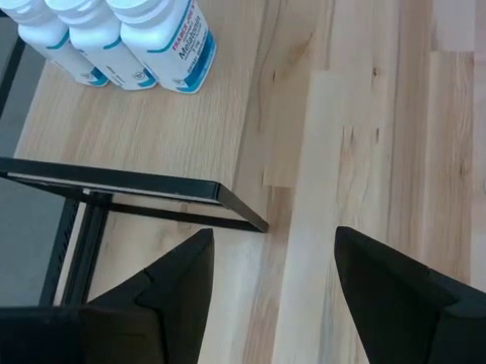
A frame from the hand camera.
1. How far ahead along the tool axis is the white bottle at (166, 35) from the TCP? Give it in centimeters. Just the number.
11.9
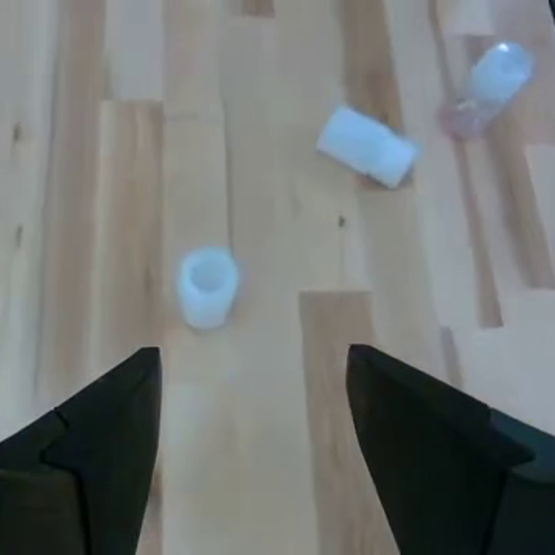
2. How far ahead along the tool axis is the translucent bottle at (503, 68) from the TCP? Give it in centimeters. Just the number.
24.5
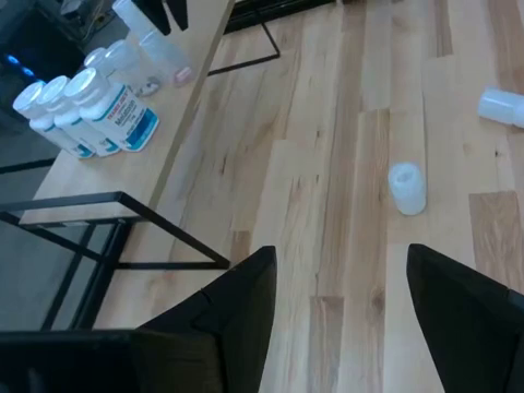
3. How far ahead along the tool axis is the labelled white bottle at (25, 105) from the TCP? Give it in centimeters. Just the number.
28.1
